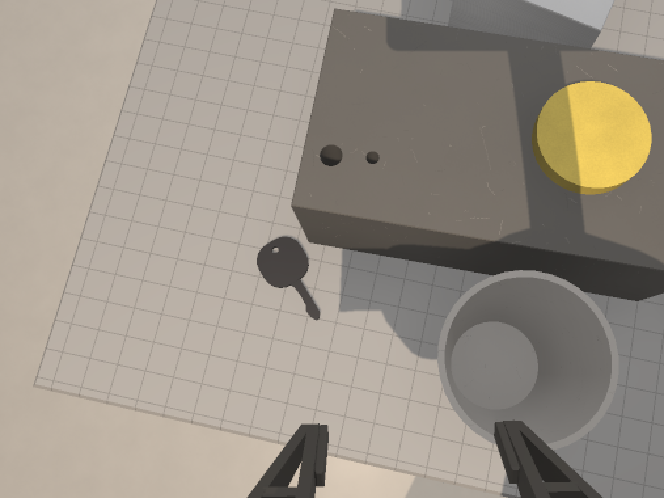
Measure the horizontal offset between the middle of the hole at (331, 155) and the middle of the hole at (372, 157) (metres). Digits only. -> 0.020
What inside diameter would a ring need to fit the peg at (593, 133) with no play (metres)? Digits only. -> 0.052
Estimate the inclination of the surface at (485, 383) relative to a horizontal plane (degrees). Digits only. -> 0
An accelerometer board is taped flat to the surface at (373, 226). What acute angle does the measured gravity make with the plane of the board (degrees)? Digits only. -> 1
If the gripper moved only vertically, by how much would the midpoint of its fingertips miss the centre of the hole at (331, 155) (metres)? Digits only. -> 0.121
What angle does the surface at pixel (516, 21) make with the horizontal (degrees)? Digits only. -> 90
